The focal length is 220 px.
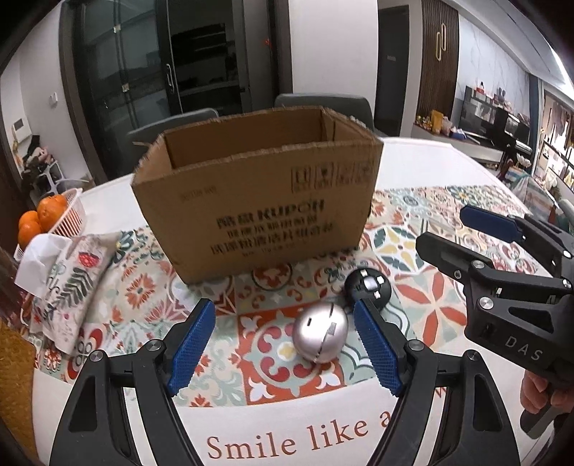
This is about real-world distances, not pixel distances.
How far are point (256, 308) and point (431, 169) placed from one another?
53.5 cm

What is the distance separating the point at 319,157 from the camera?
170mm

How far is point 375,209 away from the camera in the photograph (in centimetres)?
33.9

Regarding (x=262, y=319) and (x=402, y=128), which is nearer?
(x=262, y=319)

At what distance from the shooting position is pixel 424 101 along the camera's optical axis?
72.33 inches

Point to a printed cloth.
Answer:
(67, 272)

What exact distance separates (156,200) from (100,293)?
0.219 m

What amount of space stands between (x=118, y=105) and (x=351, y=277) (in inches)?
67.47

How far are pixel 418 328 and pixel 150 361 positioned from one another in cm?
24.3

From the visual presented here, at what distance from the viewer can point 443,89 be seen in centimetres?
168.2

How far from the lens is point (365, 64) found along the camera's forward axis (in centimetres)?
100.2

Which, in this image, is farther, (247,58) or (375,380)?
(247,58)

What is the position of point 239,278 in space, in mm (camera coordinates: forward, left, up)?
(259, 54, -41)

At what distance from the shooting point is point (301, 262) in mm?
271

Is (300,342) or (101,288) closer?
(300,342)

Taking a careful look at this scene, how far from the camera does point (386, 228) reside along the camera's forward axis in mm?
307

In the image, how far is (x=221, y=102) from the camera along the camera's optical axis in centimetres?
253.0

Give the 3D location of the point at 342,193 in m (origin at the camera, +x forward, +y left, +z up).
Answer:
(0.204, -0.056, 0.049)

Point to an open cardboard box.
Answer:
[257,200]
